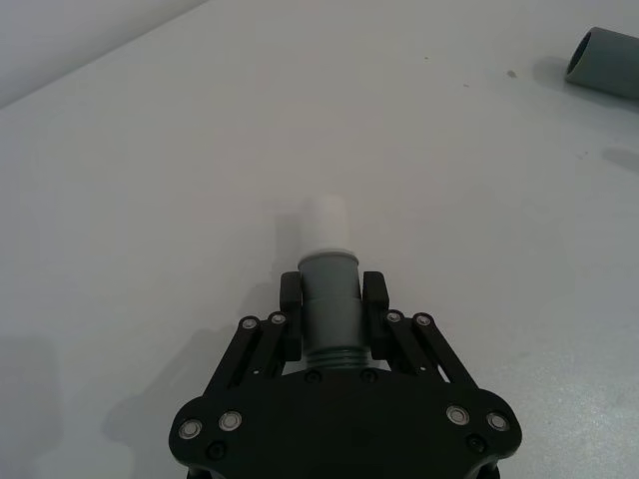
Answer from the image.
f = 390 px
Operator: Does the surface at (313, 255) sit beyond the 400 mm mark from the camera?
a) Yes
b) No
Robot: b
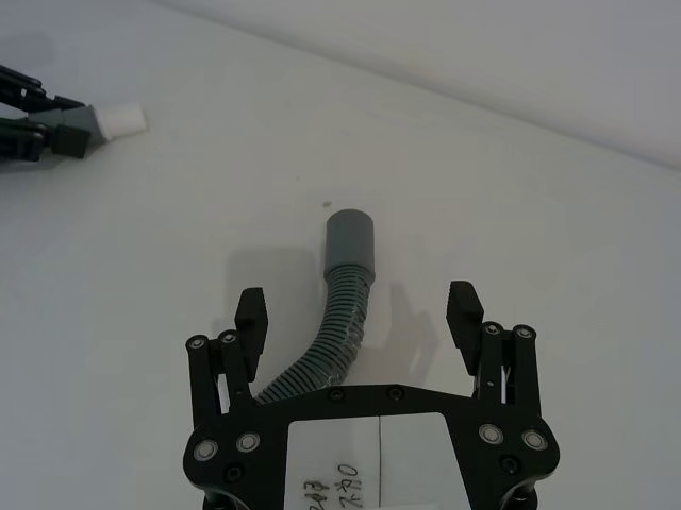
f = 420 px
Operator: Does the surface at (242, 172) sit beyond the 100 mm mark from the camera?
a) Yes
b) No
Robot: a
